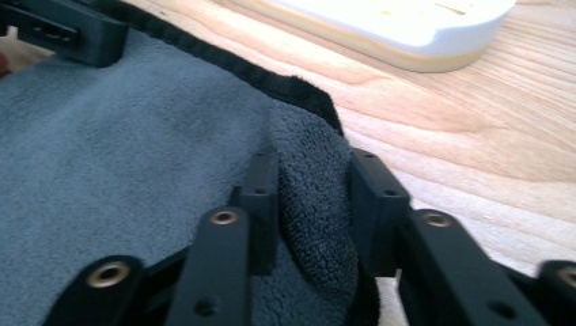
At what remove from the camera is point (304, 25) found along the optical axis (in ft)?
0.523

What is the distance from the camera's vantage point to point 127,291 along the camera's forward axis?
0.053m

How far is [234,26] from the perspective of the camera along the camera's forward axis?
17.0 centimetres

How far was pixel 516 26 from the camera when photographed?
153 mm

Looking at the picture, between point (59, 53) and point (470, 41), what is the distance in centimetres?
18.1

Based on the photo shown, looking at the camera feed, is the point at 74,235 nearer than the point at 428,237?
No

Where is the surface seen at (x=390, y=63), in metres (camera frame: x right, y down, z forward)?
(0.050, -0.049, 0.144)

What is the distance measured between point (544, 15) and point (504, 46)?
3.5 centimetres

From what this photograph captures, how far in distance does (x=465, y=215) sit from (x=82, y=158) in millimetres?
139

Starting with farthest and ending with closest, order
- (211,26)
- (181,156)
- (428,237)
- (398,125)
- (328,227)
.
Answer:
(211,26) → (398,125) → (181,156) → (328,227) → (428,237)

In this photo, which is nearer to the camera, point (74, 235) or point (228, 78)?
point (74, 235)

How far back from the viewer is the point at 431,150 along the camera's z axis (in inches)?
4.72

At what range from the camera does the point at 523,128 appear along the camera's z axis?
0.122 meters

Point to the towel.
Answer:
(124,136)

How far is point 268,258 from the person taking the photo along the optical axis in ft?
0.241

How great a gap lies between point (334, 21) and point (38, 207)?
0.472 feet

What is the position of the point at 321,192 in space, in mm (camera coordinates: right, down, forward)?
(10, 9, 89)

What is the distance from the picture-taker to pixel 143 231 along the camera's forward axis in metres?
0.092
